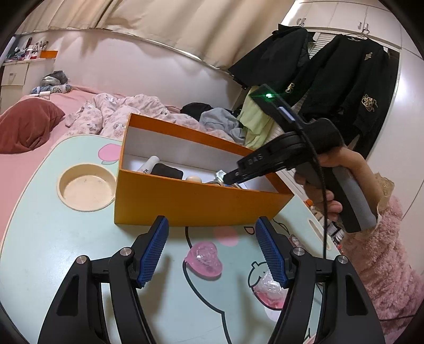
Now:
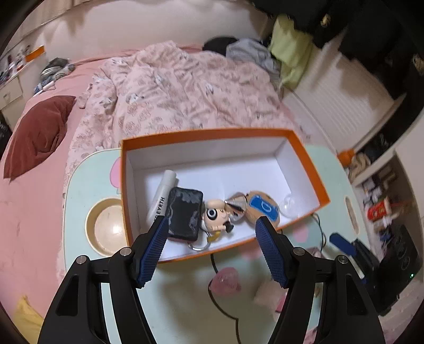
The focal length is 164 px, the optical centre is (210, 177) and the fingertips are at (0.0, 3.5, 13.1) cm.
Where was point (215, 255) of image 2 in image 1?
[189, 229]
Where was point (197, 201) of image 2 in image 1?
[177, 175]
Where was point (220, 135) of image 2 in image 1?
[205, 141]
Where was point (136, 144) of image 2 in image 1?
[139, 123]
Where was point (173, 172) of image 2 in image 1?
[158, 158]
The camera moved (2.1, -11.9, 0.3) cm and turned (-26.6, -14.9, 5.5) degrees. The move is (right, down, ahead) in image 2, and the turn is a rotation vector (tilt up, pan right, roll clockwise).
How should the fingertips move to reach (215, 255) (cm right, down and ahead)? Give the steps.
Match in image 1: (189, 229)
Lens distortion: small
Corrected for the turn = (189, 229) rotated by (26.6, 14.9, -5.5) degrees = (234, 150)
Parallax in y = 150 - 255 = -105 px
Pixels from centre = 150 - 177 = -27 px
Depth = (focal length * move down - pixels from centre * move ahead) / parallax = (164 * (-11.9) - (-27) * 0.3) / (-105) = (-1951.6 - (-8.1)) / (-105) = -1943.5 / (-105) = 18.5 cm
Right of the camera: about 0.5 cm
Down from the camera: about 9.7 cm
Offset = (right, down, depth) - fingertips = (0.5, 9.7, 18.5) - (0.0, 3.5, 13.1) = (0.5, 6.2, 5.4) cm
Between the fingers? no
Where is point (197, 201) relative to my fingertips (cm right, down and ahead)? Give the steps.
Match in image 1: (177, 175)
Lens distortion: small
Corrected for the turn = (177, 175) rotated by (26.6, 14.9, -5.5) degrees = (215, 94)
Parallax in y = 94 - 201 = -107 px
Pixels from centre = 94 - 177 = -83 px
Depth = (focal length * move down - pixels from centre * move ahead) / parallax = (164 * (-11.9) - (-83) * 0.3) / (-107) = (-1951.6 - (-24.9)) / (-107) = -1926.7 / (-107) = 18.0 cm
Right of the camera = (x - centre x) * depth / focal length = (197 - 210) * 18.0 / 164 = -1.4 cm
Down from the camera = (y - centre y) * depth / focal length = (201 - 177) * 18.0 / 164 = 2.6 cm
Offset = (right, down, depth) - fingertips = (-1.4, 2.6, 18.0) - (0.0, 3.5, 13.1) = (-1.4, -0.9, 4.9) cm
Between the fingers? no
